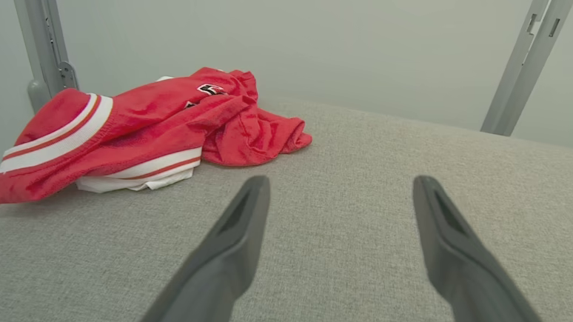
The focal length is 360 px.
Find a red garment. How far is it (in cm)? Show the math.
Location: (129, 141)
Edge pixels: (4, 154), (272, 114)
Size in pixels = sqrt((272 - 4)^2 + (154 - 114)^2) = 271 px
Real size ≈ 23.3 cm
Distance = focal length * real size / size in pixels = 360 * 23.3 / 271 = 31.0 cm
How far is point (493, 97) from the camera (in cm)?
78.7
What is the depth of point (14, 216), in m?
0.274
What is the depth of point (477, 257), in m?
0.075
